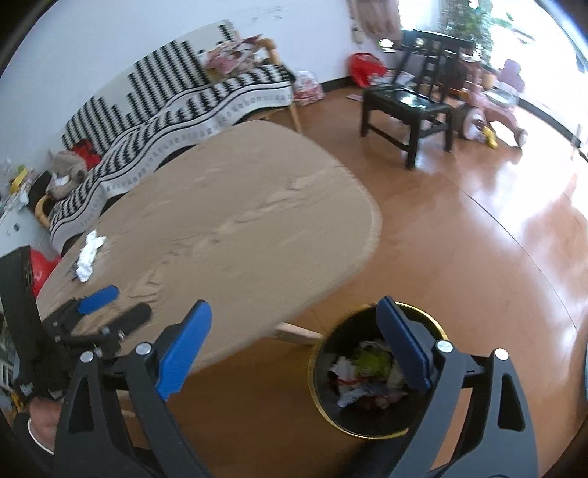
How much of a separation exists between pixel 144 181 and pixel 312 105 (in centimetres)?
153.6

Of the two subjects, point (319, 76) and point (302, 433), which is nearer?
point (302, 433)

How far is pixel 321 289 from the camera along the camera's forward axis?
21.7 centimetres

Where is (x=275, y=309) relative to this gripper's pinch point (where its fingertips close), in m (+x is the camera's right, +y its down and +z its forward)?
(-0.021, 0.031, 0.085)

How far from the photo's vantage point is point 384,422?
0.305 m

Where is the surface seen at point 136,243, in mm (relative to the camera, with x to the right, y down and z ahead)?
(-296, 5, 345)

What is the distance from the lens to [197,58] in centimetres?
98.7

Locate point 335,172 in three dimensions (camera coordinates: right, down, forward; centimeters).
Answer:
(5.9, -10.0, 31.4)

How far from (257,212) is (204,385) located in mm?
622

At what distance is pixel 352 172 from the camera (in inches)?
38.53

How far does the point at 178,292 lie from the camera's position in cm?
25.5

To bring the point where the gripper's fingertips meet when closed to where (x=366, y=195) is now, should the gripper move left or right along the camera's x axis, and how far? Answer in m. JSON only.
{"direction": "right", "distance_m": 0.090}

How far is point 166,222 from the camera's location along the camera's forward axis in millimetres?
352

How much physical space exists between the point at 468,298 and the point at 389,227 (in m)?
0.379

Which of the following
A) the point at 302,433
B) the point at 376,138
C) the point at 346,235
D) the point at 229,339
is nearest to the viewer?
the point at 229,339

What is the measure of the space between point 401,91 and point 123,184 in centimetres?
148.2

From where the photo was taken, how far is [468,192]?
0.748 meters

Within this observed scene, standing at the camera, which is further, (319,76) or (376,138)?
(319,76)

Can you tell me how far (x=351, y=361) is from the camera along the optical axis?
47.4 cm

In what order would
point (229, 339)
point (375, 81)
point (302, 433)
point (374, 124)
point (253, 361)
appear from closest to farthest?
point (229, 339)
point (302, 433)
point (253, 361)
point (374, 124)
point (375, 81)

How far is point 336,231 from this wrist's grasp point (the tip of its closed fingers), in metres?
0.139

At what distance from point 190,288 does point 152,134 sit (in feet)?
3.056

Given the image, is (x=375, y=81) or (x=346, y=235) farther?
(x=375, y=81)

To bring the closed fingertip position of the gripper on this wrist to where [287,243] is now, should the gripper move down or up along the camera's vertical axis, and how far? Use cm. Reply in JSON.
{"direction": "up", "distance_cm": 3.3}

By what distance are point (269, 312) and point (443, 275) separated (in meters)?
0.634

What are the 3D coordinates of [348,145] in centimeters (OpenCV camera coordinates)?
(28.7, -51.5, 111.8)

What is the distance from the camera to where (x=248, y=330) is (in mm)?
208
